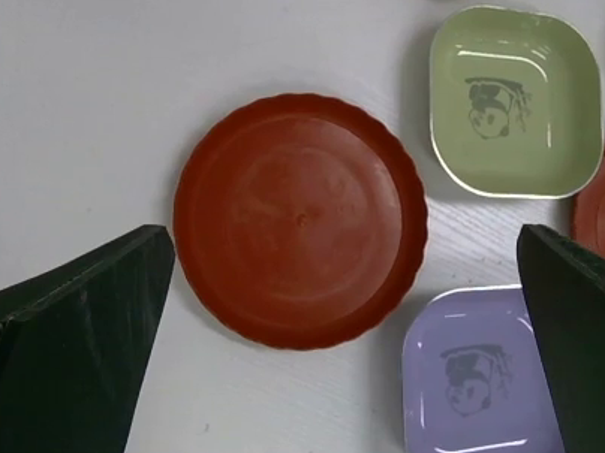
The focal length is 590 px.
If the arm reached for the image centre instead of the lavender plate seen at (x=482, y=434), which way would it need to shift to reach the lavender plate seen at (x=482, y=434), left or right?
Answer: right
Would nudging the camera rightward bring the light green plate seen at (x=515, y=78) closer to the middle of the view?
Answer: yes
